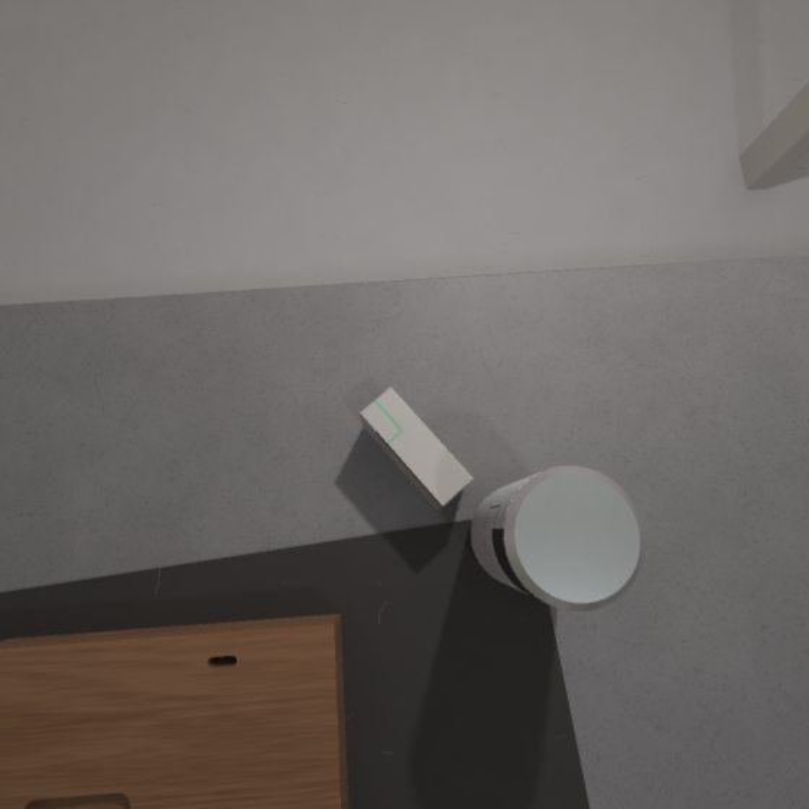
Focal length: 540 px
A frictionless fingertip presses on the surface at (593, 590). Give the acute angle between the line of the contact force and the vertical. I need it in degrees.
0 deg

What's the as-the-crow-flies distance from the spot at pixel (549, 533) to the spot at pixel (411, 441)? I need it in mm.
114 mm

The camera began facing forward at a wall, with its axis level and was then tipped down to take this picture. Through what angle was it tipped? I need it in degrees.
77 deg

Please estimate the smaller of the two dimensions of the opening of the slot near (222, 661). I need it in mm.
6 mm

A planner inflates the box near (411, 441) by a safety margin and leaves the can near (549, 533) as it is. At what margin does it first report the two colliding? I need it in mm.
16 mm

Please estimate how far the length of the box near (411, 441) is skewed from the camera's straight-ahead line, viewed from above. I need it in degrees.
46 deg

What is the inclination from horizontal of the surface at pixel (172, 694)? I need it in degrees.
0 deg

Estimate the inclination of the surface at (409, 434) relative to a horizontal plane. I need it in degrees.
0 deg

